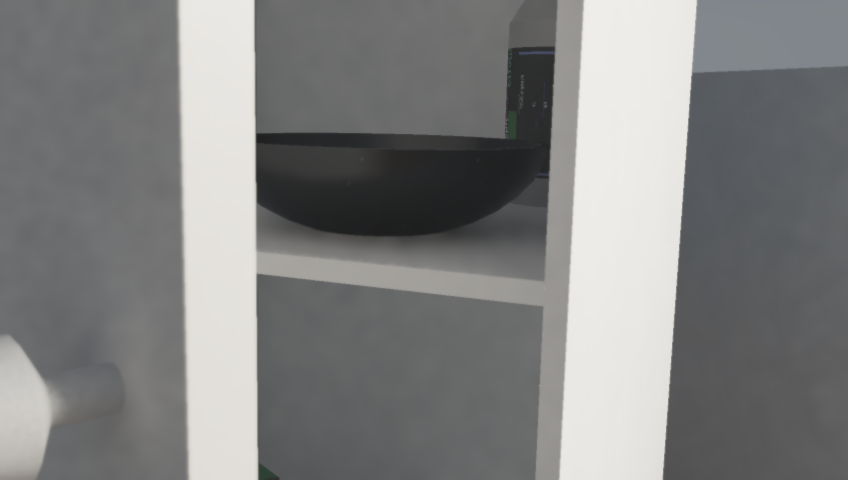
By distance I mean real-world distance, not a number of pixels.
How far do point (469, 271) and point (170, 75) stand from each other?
0.149 metres

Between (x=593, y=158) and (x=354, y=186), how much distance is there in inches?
3.30

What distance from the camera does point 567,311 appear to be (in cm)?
26.0

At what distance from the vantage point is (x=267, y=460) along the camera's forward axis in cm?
68.7

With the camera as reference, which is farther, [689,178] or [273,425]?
[689,178]

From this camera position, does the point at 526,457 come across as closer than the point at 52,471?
No

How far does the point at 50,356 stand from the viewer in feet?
0.633

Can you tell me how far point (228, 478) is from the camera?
0.157 m

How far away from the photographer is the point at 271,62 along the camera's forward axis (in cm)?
63.6

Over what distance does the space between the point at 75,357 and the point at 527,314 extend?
429 mm

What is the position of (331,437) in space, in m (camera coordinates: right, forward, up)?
(-0.071, 0.661, -0.151)

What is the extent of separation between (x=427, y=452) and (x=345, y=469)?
0.237ft

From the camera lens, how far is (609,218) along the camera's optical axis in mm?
311

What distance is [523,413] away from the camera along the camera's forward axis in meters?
0.597

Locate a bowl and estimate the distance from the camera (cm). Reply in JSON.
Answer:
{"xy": [390, 179], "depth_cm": 30.2}

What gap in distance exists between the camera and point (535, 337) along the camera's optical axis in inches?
23.09

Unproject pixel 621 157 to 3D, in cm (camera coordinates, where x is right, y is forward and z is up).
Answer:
(7.4, 32.3, 3.1)

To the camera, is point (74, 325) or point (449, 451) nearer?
point (74, 325)
